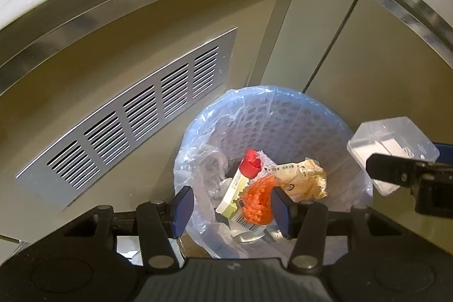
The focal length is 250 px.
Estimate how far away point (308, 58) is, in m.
0.309
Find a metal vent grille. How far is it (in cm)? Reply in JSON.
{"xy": [66, 169], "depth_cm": 16.0}
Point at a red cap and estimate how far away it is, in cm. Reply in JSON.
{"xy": [251, 164], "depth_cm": 36.7}
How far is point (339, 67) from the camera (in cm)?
28.3
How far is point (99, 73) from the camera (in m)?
0.133
